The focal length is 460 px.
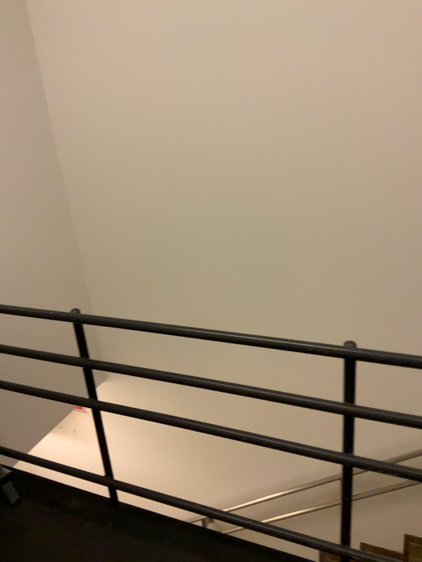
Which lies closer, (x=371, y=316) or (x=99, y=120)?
(x=371, y=316)

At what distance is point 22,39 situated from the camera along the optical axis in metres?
2.57

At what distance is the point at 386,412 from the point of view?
1.31 metres

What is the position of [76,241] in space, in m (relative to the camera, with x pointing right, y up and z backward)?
(-0.89, 0.22, -3.09)

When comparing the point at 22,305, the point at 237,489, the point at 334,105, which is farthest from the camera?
the point at 237,489

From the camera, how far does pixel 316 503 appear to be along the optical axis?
10.3ft

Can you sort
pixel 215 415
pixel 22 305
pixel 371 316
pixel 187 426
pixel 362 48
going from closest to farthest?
pixel 187 426, pixel 362 48, pixel 371 316, pixel 22 305, pixel 215 415

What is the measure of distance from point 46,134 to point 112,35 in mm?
710

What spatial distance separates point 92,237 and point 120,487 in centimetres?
168

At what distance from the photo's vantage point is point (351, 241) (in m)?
2.37

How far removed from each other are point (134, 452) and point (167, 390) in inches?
33.7

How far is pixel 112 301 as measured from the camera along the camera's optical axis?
3.19 meters

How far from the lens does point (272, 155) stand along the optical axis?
7.80 ft

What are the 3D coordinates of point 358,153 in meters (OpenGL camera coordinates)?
(0.70, 0.57, -2.20)

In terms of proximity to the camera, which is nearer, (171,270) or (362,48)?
(362,48)

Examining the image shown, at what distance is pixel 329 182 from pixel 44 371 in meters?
2.00

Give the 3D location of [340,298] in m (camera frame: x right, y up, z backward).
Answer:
(0.71, -0.13, -2.51)

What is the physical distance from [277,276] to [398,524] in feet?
5.71

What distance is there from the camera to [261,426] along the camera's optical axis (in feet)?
9.79

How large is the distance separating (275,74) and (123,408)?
166 cm

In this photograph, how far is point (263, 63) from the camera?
2225 mm

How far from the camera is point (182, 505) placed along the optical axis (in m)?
1.94
